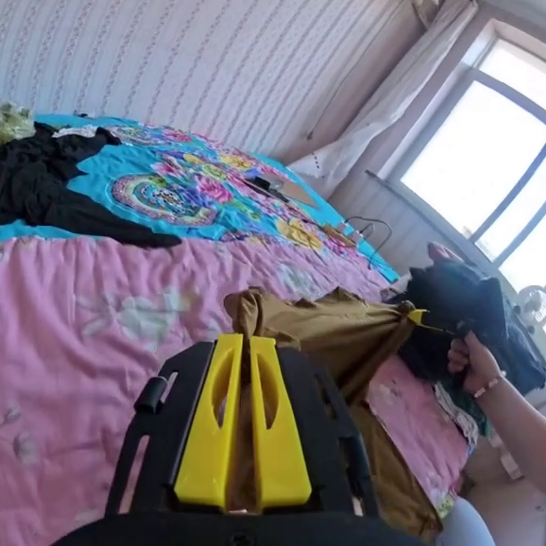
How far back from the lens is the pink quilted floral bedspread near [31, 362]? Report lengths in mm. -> about 257 mm
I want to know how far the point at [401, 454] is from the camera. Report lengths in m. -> about 0.47 m
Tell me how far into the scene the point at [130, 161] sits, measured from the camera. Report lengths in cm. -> about 94 cm
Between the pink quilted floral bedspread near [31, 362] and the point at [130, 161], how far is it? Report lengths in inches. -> about 36 in
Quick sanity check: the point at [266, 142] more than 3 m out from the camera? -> no
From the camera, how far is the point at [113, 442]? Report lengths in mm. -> about 248 mm
